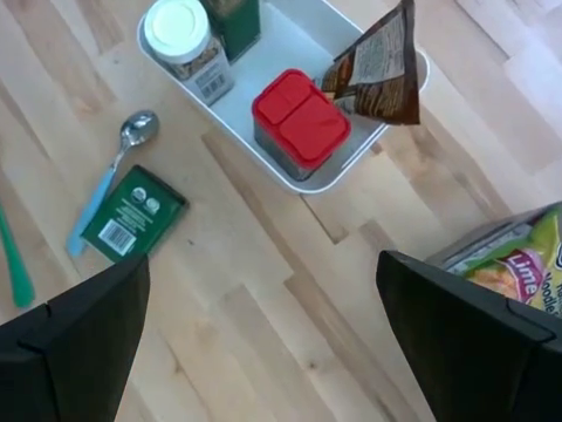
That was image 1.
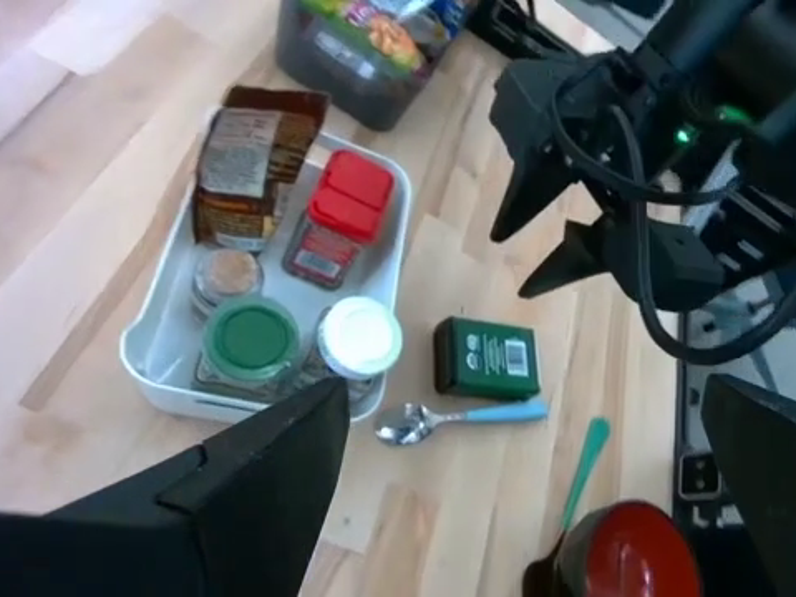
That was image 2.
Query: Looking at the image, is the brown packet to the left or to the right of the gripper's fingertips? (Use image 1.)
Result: right
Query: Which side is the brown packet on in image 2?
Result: left
